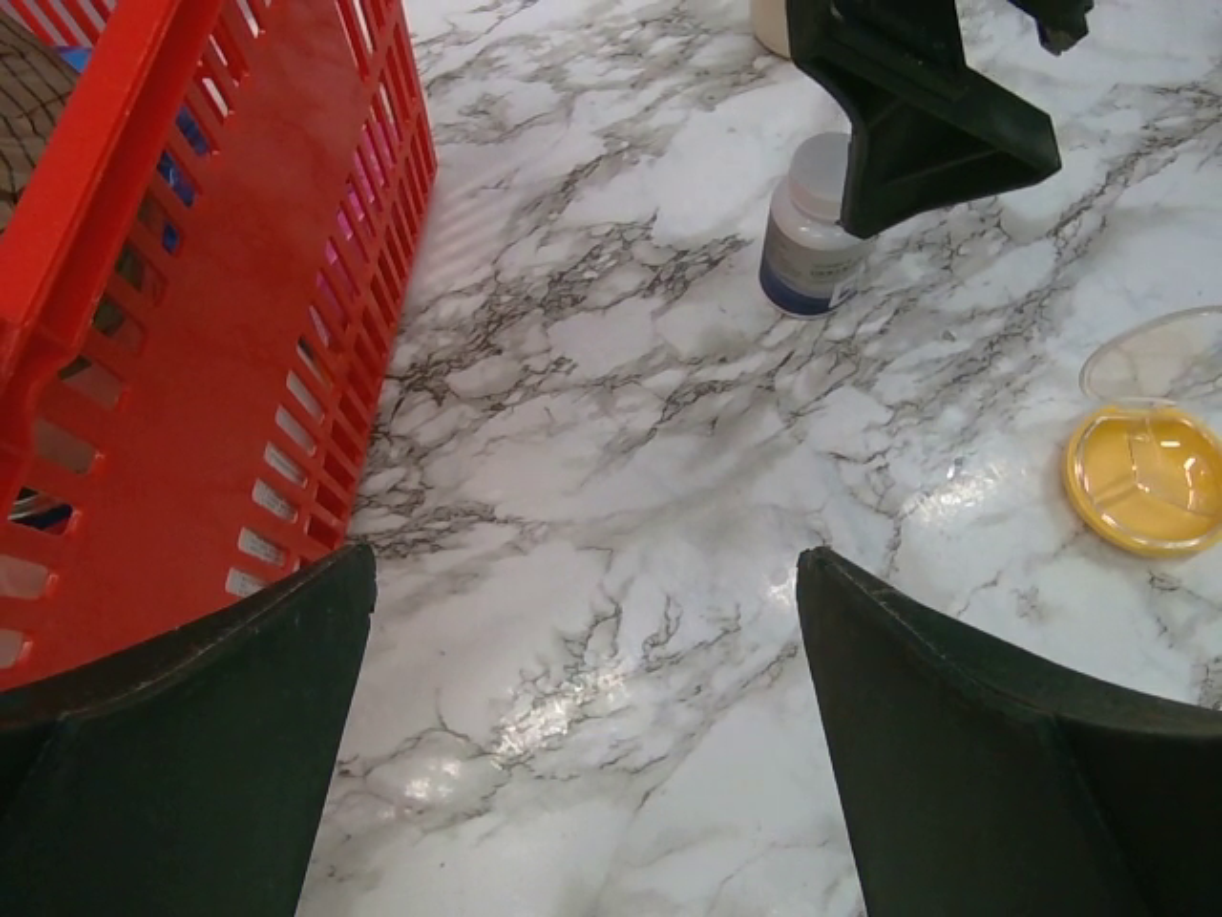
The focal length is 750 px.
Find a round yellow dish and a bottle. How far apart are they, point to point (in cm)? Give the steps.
Round yellow dish: pixel (1142, 467), depth ≈ 35.0 cm
Bottle: pixel (812, 258), depth ≈ 35.0 cm
Gap across the image ≈ 18.5 cm
Depth gap = 35.0 − 35.0 = 0.0 cm
Straight-line distance = √(gap across the image² + depth gap²) = √(18.5² + 0.0²) = 18.5 cm
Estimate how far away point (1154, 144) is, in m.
0.424
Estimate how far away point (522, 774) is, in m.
0.328
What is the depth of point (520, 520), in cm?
37.0
